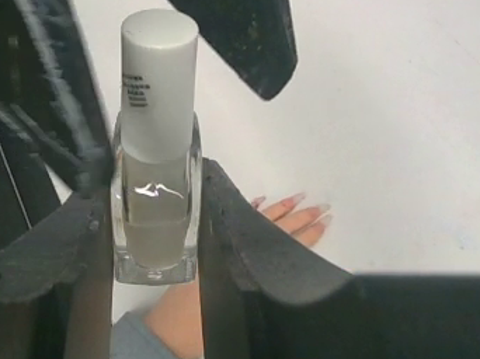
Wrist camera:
If the small bottle near [156, 184] slid sideways at a constant speed, which way, left or right, would get it out of the photo sooner? Answer: Left
In a selfie-style mirrored version of this photo, is the small bottle near [156, 184] on the right side? Answer: Yes
To make the centring error on the white cap near [159, 37] worse, should the camera be rotated left or right? Answer: Right
